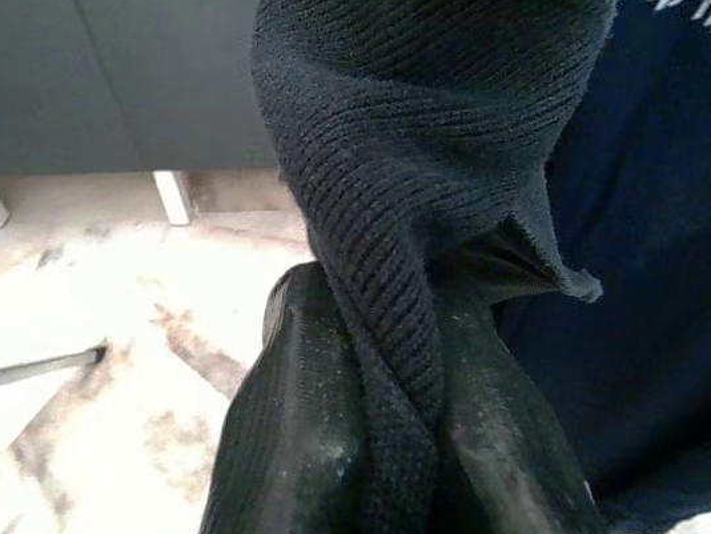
Looking at point [224, 306] and point [401, 213], the one further back is point [224, 306].
A straight line from point [41, 243] to point [224, 306] would be 16 inches long.
In this photo, of point [41, 243] and point [388, 509], the one closer to the camera is point [388, 509].
Measured from the camera, the farther of point [441, 45] and point [193, 261] is point [193, 261].
Between point [193, 261] and point [361, 20], the distance is 38 inches.
The segment joining point [388, 509] and point [441, 45] has a length of 2 inches.
